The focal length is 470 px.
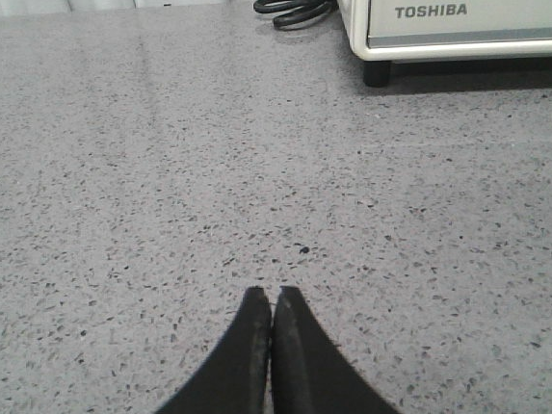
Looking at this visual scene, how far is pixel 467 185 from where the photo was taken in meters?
0.225

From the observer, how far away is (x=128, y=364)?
16.2 centimetres

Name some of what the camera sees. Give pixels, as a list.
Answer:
- coiled black cable [295, 7]

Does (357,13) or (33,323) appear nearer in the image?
(33,323)

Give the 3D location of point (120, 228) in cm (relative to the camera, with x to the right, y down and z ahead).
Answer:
(-7.1, 1.0, 21.9)

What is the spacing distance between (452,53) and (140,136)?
0.188 m

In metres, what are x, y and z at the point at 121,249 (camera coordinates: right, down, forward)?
(-0.067, 0.019, 0.207)

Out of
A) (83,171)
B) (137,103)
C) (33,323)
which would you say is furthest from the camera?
(137,103)

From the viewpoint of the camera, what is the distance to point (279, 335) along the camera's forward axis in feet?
0.299

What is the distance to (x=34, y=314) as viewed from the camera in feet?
0.597

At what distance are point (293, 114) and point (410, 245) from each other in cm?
13.4

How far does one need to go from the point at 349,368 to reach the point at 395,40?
0.243 m

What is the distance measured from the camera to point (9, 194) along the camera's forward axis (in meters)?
0.248

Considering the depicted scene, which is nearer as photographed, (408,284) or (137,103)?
(408,284)

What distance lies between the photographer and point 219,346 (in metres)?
0.086

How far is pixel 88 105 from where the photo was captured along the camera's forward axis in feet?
1.091

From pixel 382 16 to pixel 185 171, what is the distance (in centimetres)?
14.7

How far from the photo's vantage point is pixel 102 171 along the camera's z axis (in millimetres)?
260
